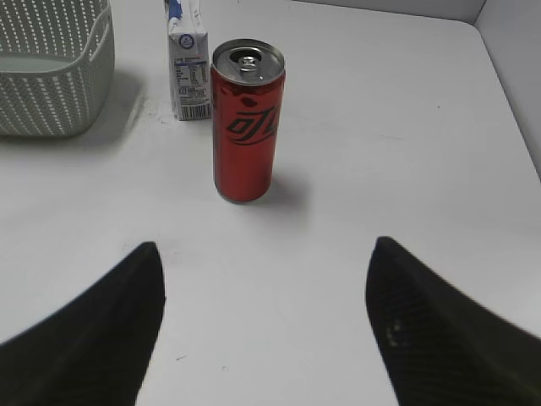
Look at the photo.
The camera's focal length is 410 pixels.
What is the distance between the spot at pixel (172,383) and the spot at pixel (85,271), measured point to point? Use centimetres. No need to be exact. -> Approximately 12 centimetres.
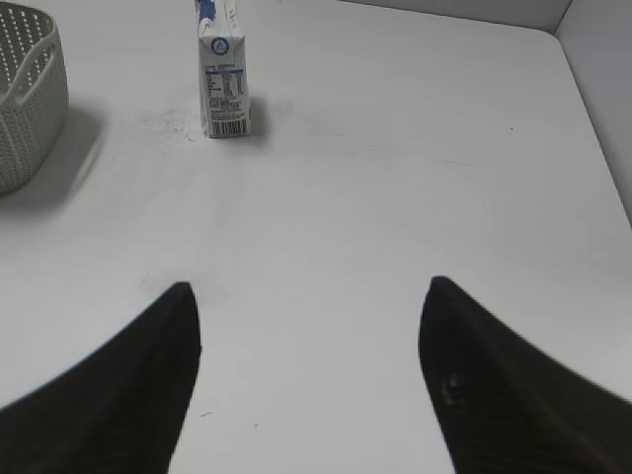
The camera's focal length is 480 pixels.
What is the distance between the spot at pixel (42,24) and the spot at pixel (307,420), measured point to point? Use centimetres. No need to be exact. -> Approximately 41 centimetres.
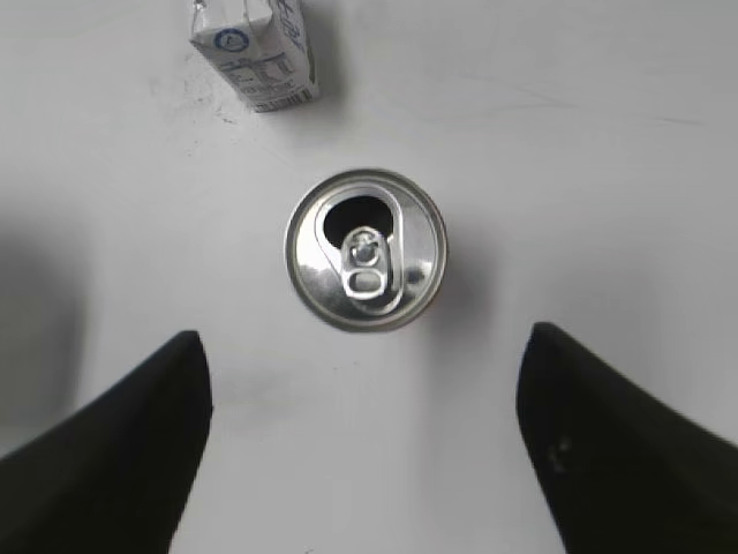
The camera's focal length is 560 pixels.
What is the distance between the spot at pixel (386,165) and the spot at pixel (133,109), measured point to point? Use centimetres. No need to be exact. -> Approximately 16 centimetres.
